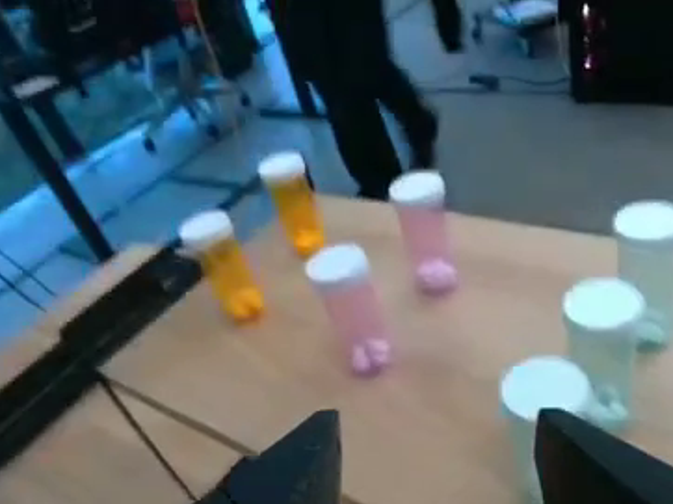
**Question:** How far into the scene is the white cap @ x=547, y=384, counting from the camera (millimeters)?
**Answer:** 182 millimeters

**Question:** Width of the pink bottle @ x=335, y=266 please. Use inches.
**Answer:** 0.9 inches

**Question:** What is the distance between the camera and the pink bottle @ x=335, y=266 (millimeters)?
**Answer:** 256 millimeters

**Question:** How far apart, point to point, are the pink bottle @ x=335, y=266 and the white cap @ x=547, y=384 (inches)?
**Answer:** 4.4 inches

